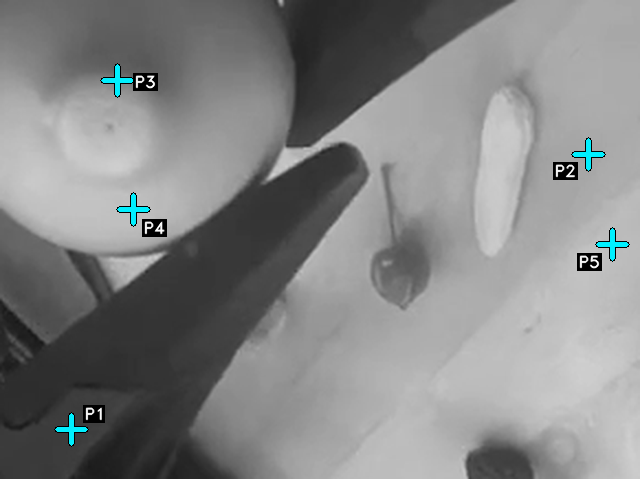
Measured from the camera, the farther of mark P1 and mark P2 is mark P2.
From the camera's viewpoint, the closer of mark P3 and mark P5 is mark P3.
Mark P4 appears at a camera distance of 83 millimeters.
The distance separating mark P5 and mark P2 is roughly 34 millimeters.
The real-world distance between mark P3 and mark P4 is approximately 17 millimeters.
